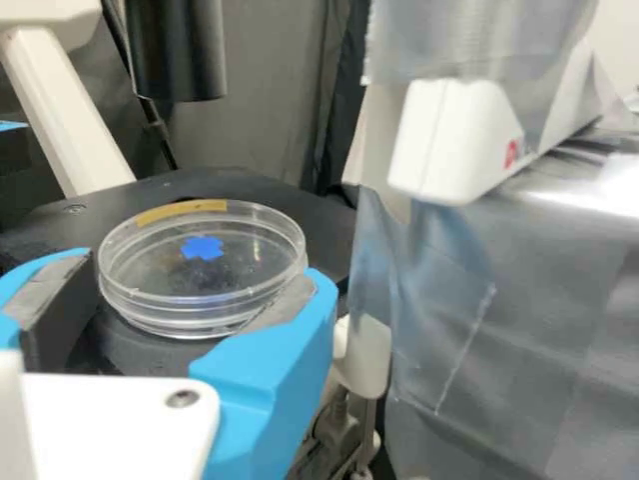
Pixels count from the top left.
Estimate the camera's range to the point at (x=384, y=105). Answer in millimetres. 125 millimetres
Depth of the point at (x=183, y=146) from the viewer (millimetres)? 888 millimetres
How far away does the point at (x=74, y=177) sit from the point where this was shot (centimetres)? 30.6 centimetres
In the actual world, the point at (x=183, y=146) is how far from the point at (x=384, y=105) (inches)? 32.9 inches
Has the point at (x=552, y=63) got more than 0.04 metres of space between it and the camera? yep
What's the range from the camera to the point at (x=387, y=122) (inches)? 5.0 inches
